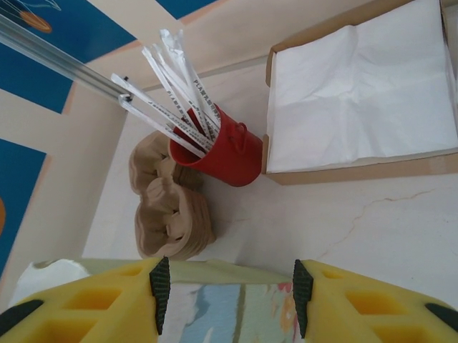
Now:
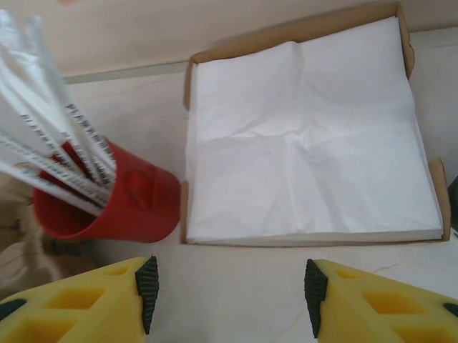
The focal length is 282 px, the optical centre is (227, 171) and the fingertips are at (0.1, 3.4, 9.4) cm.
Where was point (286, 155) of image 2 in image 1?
[341, 109]
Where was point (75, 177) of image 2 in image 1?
[194, 132]
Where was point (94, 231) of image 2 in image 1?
[205, 166]
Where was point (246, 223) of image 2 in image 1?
[308, 158]
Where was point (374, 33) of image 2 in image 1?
[416, 9]
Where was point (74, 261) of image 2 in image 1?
[191, 191]
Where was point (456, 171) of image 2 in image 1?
out of view
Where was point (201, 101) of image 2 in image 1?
[279, 78]
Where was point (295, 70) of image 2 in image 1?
[350, 46]
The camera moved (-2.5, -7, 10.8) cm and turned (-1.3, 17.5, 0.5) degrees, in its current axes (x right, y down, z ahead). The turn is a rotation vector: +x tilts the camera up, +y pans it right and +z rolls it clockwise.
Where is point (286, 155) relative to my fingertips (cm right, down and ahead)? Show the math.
Match in image 1: (341, 109)
Lens distortion: small
Corrected for the turn = (341, 109) rotated by (1.3, -17.5, -0.5) degrees = (249, 106)
Shift in y = 106 - 155 = -49 px
Pixels from centre = 106 - 171 = -65 px
Depth = (focal length * move down - pixels from centre * move ahead) / shift = (282 * (-7) - (-65) * 10.8) / (-49) = (-1974 - (-702)) / (-49) = -1272 / (-49) = 26.0 cm
Right of the camera = (x - centre x) * depth / focal length = (286 - 227) * 26.0 / 282 = 5.4 cm
Down from the camera = (y - centre y) * depth / focal length = (155 - 171) * 26.0 / 282 = -1.5 cm
Offset = (right, down, depth) - fingertips = (5.4, -1.5, 26.0) - (0.1, 3.4, 9.4) = (5.3, -4.9, 16.6) cm
Between the fingers? no
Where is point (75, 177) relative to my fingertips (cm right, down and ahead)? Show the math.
Match in image 1: (194, 132)
Lens distortion: small
Corrected for the turn = (194, 132) rotated by (1.3, -17.5, -0.5) degrees = (100, 122)
Shift in y = 122 - 177 = -55 px
Pixels from centre = 122 - 171 = -49 px
Depth = (focal length * move down - pixels from centre * move ahead) / shift = (282 * (-7) - (-49) * 10.8) / (-55) = (-1974 - (-529.2)) / (-55) = -1444.8 / (-55) = 26.3 cm
Right of the camera ~ -14.4 cm
Down from the camera ~ 0.6 cm
Offset = (right, down, depth) - fingertips = (-14.4, 0.6, 26.3) - (0.1, 3.4, 9.4) = (-14.5, -2.8, 16.9) cm
Between the fingers? no
